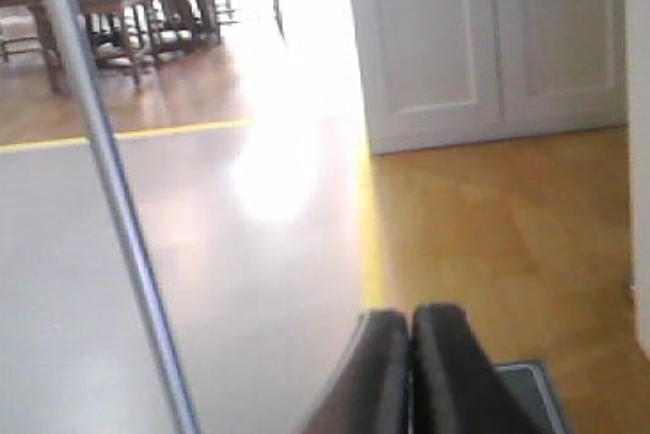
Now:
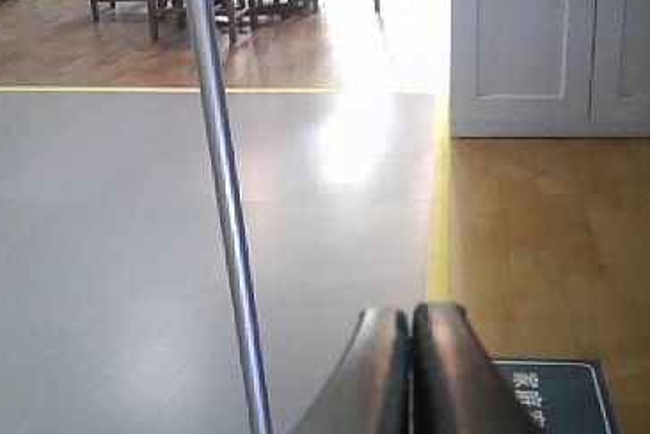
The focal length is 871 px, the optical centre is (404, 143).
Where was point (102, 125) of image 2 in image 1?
[8, 187]
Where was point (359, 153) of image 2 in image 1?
[280, 183]
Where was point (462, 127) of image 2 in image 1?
[381, 143]
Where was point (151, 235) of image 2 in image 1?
[73, 296]
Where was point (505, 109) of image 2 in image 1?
[420, 120]
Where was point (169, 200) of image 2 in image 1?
[88, 256]
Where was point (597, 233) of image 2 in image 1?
[524, 232]
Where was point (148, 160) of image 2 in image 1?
[61, 218]
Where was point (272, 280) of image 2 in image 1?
[205, 324]
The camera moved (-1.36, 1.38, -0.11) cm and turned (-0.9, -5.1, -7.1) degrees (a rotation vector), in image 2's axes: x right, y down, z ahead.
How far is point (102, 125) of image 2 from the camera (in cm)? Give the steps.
Same point in image 1: (8, 187)
Lens distortion: small
With the camera's turn undone = (8, 187) rotated by (0.9, 5.1, 7.1) degrees = (97, 129)
Shift in x = 97 - 102 = -5 px, too small to triangulate
Depth ≈ 316.0 cm
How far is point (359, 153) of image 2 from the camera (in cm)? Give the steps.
Same point in image 1: (280, 183)
Lens distortion: small
With the camera's turn undone = (280, 183) rotated by (0.9, 5.1, 7.1) degrees = (355, 158)
Shift in y = 158 - 153 = 5 px, too small to triangulate
Depth ≈ 280.2 cm
